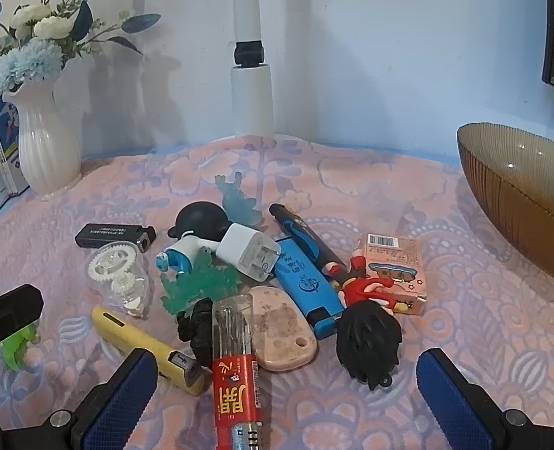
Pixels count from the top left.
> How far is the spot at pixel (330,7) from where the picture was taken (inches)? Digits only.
12.8
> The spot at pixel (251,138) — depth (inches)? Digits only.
14.0
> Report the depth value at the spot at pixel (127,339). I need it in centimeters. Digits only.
14.1
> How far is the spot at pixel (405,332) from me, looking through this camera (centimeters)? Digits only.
15.9
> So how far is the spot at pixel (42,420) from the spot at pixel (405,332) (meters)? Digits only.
0.221
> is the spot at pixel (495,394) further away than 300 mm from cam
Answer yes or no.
no
